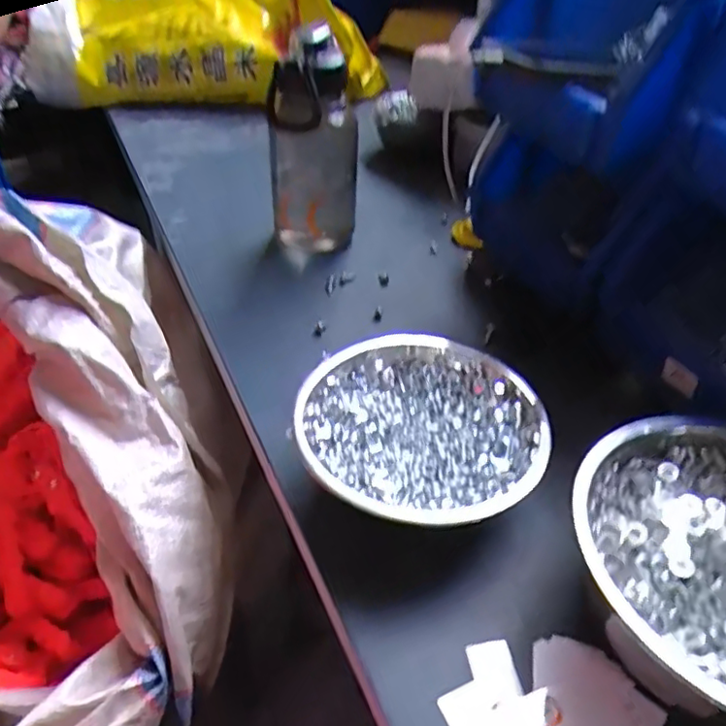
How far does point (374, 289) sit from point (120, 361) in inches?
10.27

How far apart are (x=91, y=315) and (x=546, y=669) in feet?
1.537

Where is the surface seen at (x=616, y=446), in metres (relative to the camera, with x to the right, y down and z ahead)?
(0.159, 0.052, 0.383)

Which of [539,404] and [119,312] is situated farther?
[119,312]

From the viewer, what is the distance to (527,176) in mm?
654

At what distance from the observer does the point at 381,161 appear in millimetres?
920

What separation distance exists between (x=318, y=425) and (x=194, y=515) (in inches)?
6.42

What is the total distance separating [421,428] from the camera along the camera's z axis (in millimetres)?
432

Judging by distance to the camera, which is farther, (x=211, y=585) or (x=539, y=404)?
(x=211, y=585)

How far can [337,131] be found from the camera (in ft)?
2.161

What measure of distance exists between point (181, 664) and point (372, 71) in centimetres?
107.1

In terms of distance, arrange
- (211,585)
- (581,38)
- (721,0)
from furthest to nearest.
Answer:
(581,38) > (211,585) > (721,0)

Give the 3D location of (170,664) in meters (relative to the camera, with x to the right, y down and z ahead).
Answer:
(-0.144, 0.225, 0.458)

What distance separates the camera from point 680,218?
481mm

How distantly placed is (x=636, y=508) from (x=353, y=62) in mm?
1002

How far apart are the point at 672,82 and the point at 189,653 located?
0.546 metres

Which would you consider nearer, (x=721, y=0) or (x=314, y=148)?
(x=721, y=0)

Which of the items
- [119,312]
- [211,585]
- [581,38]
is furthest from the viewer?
[581,38]

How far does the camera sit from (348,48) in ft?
3.538

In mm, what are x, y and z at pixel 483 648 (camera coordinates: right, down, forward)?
(69, 163, 350)

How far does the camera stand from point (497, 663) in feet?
1.131

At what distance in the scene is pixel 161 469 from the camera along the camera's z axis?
0.508 metres

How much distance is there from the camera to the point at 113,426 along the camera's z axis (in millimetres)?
531
